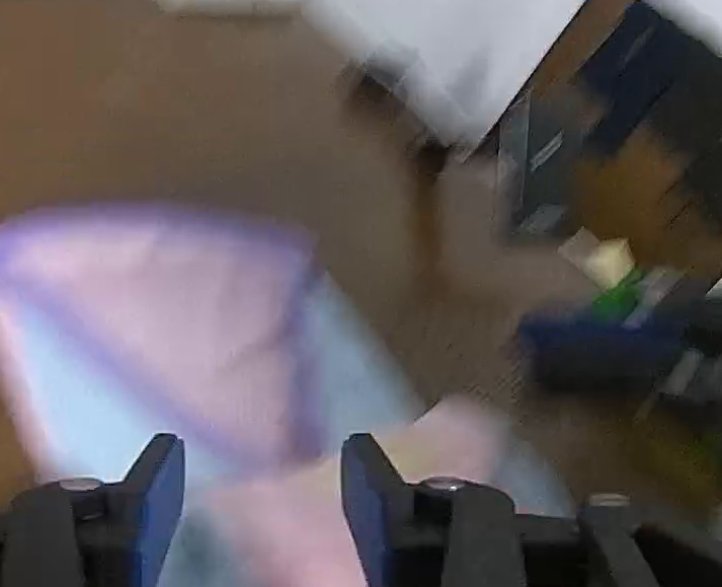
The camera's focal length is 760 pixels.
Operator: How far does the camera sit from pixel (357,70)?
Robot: 609 mm
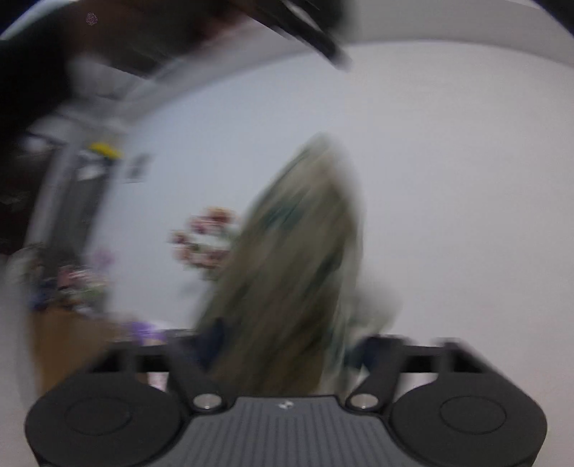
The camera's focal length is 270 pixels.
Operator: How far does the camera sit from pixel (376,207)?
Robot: 918 mm
